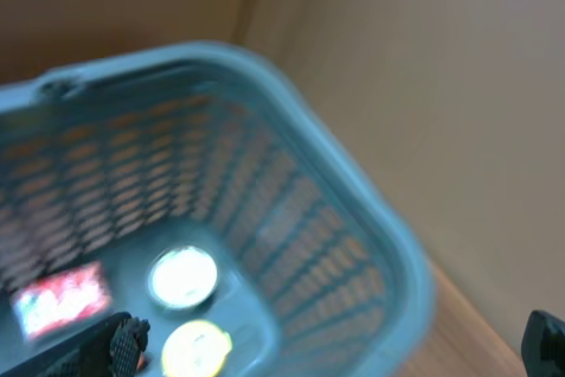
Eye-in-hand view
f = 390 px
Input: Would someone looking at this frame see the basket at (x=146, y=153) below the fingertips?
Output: no
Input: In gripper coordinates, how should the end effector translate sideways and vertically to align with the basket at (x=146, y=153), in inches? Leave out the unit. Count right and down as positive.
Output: [-7.0, 2.1]
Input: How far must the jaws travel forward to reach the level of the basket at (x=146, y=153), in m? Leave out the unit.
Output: 0.277
